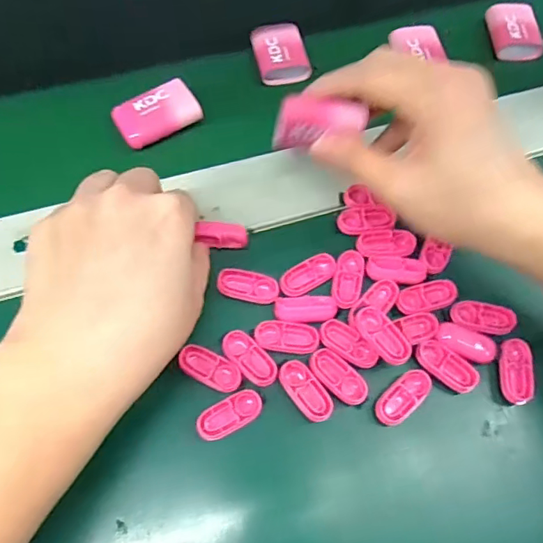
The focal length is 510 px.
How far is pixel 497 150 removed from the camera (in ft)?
0.722

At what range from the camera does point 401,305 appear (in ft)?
0.928

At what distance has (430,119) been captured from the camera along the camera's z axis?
223mm

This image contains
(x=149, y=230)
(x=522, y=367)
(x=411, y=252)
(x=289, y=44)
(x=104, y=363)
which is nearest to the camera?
(x=104, y=363)

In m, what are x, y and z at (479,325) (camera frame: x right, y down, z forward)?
(0.114, 0.030, 0.276)

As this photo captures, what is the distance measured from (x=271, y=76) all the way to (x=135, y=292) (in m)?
0.215

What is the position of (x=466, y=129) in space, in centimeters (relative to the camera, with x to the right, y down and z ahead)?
(8.4, -6.1, 21.7)

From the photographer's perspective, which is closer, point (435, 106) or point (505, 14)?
point (435, 106)

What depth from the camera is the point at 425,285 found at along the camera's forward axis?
0.938 feet

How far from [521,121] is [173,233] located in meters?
0.287

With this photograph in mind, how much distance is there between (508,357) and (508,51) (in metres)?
0.237

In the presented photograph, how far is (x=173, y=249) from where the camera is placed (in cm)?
21.4

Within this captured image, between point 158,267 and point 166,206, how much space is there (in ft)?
0.087

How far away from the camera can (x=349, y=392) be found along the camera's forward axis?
261mm

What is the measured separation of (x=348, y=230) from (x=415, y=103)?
95mm

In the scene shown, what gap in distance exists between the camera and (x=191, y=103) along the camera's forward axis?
12.81 inches

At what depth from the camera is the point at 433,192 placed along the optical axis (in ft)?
0.758

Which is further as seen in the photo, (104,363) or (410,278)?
(410,278)

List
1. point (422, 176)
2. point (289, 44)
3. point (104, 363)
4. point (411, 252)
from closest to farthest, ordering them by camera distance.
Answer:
1. point (104, 363)
2. point (422, 176)
3. point (411, 252)
4. point (289, 44)

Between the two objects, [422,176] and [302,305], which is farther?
[302,305]

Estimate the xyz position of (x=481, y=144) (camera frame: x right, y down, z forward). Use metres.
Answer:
(0.091, -0.055, 0.218)

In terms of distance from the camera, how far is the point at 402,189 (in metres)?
0.239

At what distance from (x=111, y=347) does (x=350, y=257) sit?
0.150 metres
